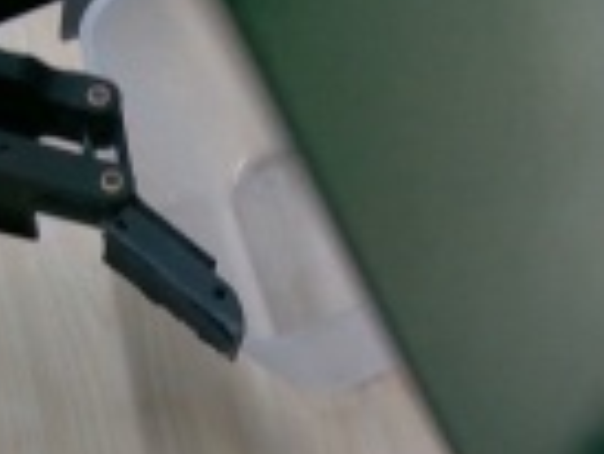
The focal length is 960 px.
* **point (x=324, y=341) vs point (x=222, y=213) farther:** Point (x=222, y=213).
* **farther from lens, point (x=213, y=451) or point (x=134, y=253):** Point (x=213, y=451).
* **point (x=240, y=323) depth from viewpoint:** 231 mm.
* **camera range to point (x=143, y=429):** 355 mm.
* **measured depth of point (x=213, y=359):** 364 mm.
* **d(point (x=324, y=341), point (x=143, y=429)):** 92 mm.
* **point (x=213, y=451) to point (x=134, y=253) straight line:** 126 mm.
